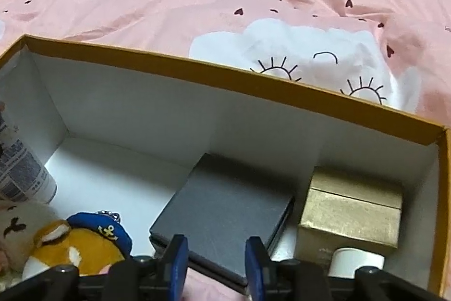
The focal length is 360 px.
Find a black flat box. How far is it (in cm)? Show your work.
Pixel: (224, 225)
Endpoints: (179, 190), (277, 243)
Span in pixels = sqrt((277 - 179)**2 + (243 - 190)**2) = 111 px
Real span ~ 7.3 cm
Distance = focal length * real span / span in pixels = 360 * 7.3 / 111 = 23.7 cm
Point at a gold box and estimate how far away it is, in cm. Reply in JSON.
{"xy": [348, 215], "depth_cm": 19.3}
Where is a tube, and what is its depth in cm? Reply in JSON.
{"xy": [8, 167], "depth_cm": 22.9}
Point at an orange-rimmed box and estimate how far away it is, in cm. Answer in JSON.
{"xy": [325, 94], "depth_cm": 17.7}
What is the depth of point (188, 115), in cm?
23.2
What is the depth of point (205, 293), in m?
0.187
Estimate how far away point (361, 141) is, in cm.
18.9
